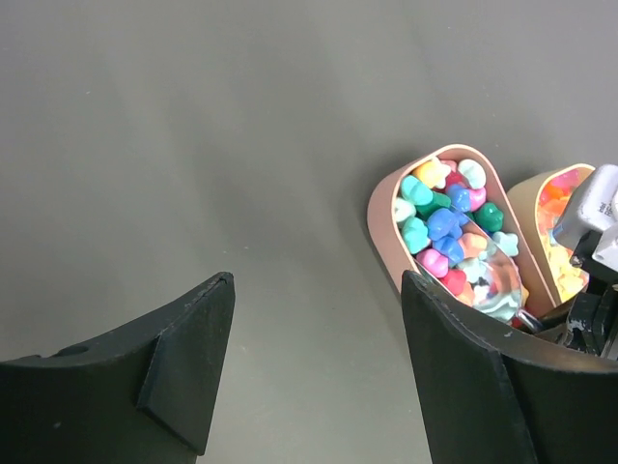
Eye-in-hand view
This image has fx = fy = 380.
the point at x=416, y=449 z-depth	29 cm
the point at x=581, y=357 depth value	7 cm
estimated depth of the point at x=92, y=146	22 cm
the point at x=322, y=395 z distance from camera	27 cm
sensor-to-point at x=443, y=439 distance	10 cm
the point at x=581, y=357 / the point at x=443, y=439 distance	5 cm
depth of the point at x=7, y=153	21 cm
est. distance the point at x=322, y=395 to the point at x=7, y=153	25 cm
